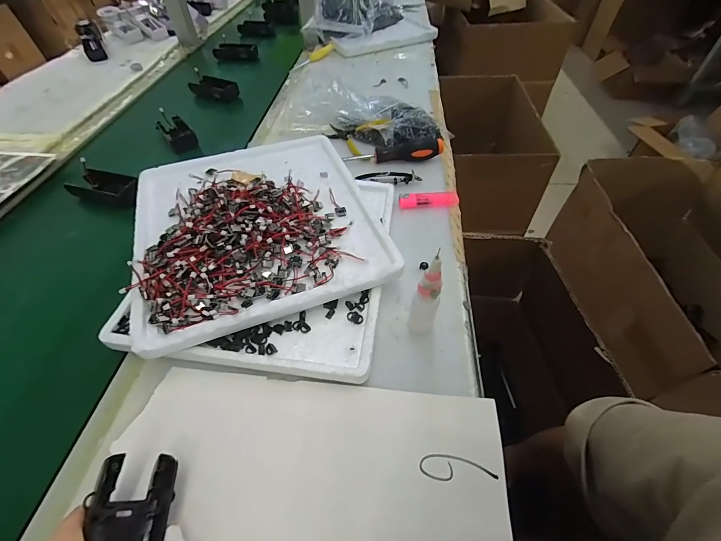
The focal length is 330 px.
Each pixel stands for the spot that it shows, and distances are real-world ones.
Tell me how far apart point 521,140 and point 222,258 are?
2.558 feet

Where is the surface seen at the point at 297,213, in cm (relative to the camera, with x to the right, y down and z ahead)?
(-6.9, -6.2, 35.9)

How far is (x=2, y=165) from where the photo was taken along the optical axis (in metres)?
0.524

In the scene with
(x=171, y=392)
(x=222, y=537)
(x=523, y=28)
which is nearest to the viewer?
(x=222, y=537)

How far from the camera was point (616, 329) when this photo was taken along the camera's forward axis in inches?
27.94

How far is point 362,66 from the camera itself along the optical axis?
764 mm

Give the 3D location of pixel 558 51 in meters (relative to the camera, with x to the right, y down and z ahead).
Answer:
(0.716, -0.793, 1.189)

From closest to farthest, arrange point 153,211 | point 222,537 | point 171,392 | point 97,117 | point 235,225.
point 222,537
point 171,392
point 235,225
point 153,211
point 97,117

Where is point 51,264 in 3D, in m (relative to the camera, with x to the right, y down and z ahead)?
(-0.396, -0.008, 0.420)

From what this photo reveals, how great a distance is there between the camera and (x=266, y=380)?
0.295m

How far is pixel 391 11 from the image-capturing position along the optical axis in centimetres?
88.3

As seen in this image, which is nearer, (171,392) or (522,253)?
(171,392)

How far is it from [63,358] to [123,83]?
65.8cm

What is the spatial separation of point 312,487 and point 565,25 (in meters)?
1.519

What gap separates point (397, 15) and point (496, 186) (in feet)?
1.902

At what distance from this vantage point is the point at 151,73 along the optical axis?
2.535ft

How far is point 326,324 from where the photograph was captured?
0.321 m

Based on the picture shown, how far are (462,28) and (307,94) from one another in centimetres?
104.7

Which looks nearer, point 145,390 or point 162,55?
point 145,390

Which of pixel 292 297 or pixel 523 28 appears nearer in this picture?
pixel 292 297

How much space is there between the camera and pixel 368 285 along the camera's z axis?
0.320m

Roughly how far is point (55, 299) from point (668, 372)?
0.992 metres

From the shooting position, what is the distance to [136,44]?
2.854 ft
